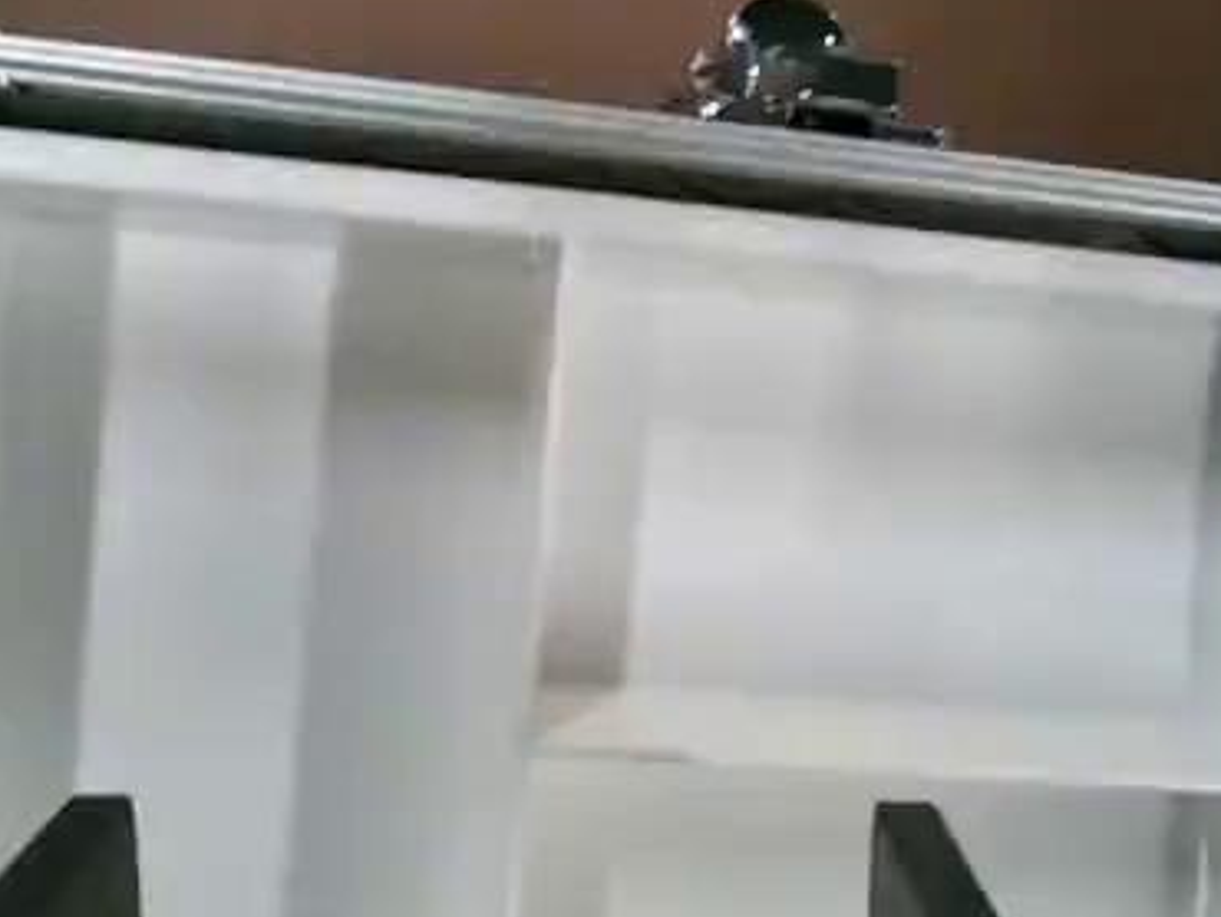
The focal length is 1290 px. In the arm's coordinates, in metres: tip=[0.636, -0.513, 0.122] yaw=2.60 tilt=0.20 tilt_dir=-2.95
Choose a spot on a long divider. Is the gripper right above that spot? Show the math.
Long divider: pixel (529, 816)
Where the gripper would land: (493, 750)
Offset right in the picture ≈ 0.005 m
Offset up in the picture ≈ -0.011 m
Picture right, in the arm's axes = (cos(yaw), sin(yaw)) = (cos(2.60), sin(2.60)) = (-0.857, 0.516)
Picture up, in the arm's axes = (-sin(yaw), cos(yaw)) = (-0.516, -0.857)
Move = offset right × picture right + offset up × picture up = 0.005 × (-0.857, 0.516) + (-0.011) × (-0.516, -0.857) = (0.001, 0.012) m
New position = tip + move = (0.636, -0.513) + (0.001, 0.012) = (0.637, -0.501) m
Distance to move = √(0.001² + 0.012²) = 0.012 m
Lined up (within 0.02 m)? 0.012 < 0.02, so yes
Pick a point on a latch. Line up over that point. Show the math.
Latch: pixel (800, 74)
Where the gripper would land: (493, 750)
Offset right in the picture ≈ 0.038 m
Offset up in the picture ≈ 0.094 m
Picture right, in the arm's axes = (cos(yaw), sin(yaw)) = (cos(2.60), sin(2.60)) = (-0.857, 0.516)
Picture up, in the arm's axes = (-sin(yaw), cos(yaw)) = (-0.516, -0.857)
Move = offset right × picture right + offset up × picture up = 0.038 × (-0.857, 0.516) + 0.094 × (-0.516, -0.857) = (-0.081, -0.061) m
New position = tip + move = (0.636, -0.513) + (-0.081, -0.061) = (0.555, -0.574) m
Distance to move = √((-0.081)² + (-0.061)²) = 0.101 m
Lined up to begin with (within 0.02 m)? 0.101 ≥ 0.02, so no
